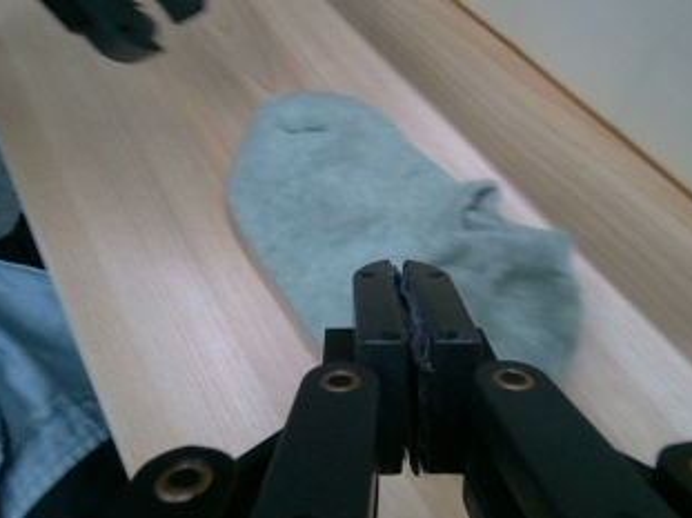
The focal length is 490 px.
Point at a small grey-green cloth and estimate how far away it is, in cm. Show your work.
Location: (343, 201)
Endpoints: (236, 156), (563, 360)
Size in pixels = sqrt((563 - 236)^2 + (360 - 156)^2) = 385 px
Actual size: about 14.2 cm
Depth = focal length * actual size / size in pixels = 490 * 14.2 / 385 = 18.1 cm
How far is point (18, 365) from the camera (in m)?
0.23
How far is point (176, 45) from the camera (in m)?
0.24
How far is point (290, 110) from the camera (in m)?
0.19
